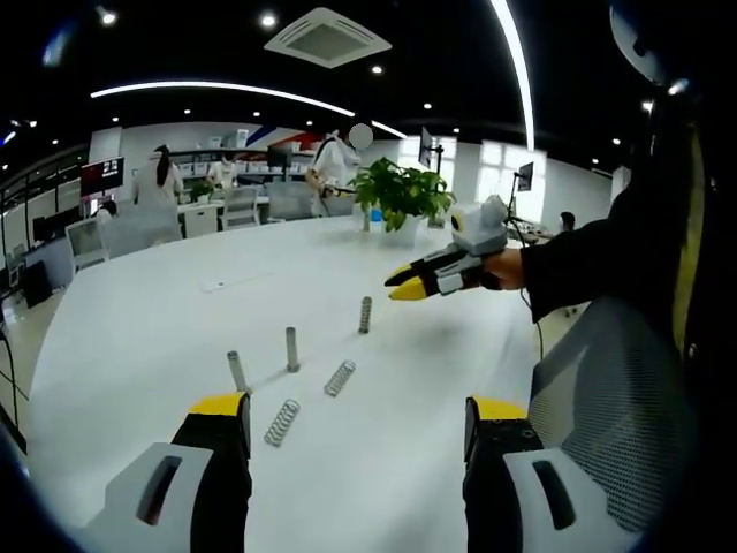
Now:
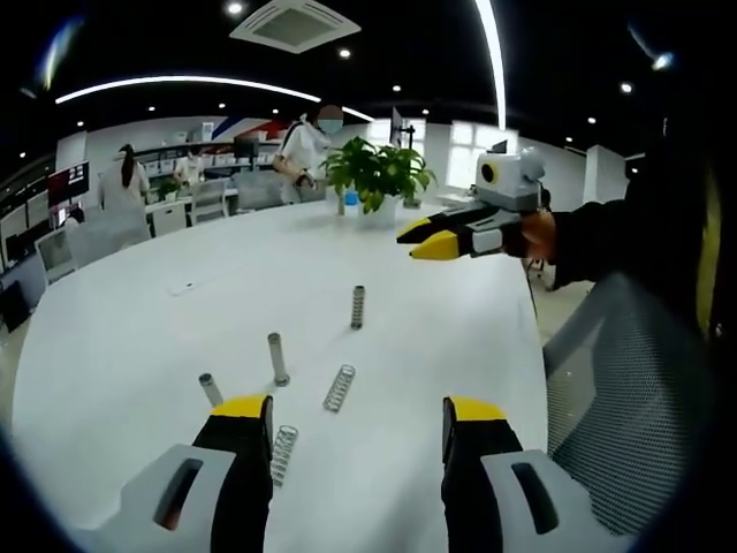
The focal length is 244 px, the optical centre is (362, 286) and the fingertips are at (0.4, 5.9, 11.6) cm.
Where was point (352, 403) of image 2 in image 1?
[350, 391]
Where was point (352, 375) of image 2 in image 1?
[353, 369]
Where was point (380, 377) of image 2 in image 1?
[380, 373]
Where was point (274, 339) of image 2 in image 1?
[290, 332]
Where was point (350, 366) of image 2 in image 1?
[352, 362]
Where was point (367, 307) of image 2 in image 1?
[374, 315]
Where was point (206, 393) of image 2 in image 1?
[230, 367]
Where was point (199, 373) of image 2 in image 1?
[227, 351]
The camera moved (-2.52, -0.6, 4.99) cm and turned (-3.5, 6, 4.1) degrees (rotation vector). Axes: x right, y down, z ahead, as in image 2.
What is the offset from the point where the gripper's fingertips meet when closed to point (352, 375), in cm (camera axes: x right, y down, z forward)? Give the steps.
Same point in image 1: (353, 369)
Lens distortion: small
Corrected for the turn = (353, 369) rotated by (3.5, -6, -4.1) degrees = (333, 355)
Shift in y = 355 - 375 = -20 px
Pixels from centre = 355 - 286 = 69 px
Depth = (focal length * move down - pixels from centre * move ahead) / shift = (244 * (-0.6) - 69 * 4.99) / (-20) = (-146.4 - 344.31) / (-20) = -490.71 / (-20) = 24.5 cm
Right of the camera ≈ -1.0 cm
Down from the camera ≈ 9.3 cm
Offset = (right, down, depth) - fingertips = (-1.0, 9.3, 24.5) - (0.4, 5.9, 11.6) = (-1.4, 3.4, 12.9) cm
Would the fingertips close on that exact spot? no
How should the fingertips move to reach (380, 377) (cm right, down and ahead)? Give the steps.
Same point in image 1: (380, 373)
Lens distortion: small
Corrected for the turn = (380, 373) rotated by (3.5, -6, -4.1) degrees = (360, 356)
Shift in y = 356 - 377 = -21 px
Pixels from centre = 356 - 286 = 70 px
Depth = (focal length * move down - pixels from centre * move ahead) / shift = (244 * (-0.6) - 70 * 4.99) / (-21) = (-146.4 - 349.3) / (-21) = -495.7 / (-21) = 23.6 cm
Right of the camera ≈ 1.8 cm
Down from the camera ≈ 9.2 cm
Offset = (right, down, depth) - fingertips = (1.8, 9.2, 23.6) - (0.4, 5.9, 11.6) = (1.4, 3.3, 12.0) cm
Would the fingertips close on that exact spot? no
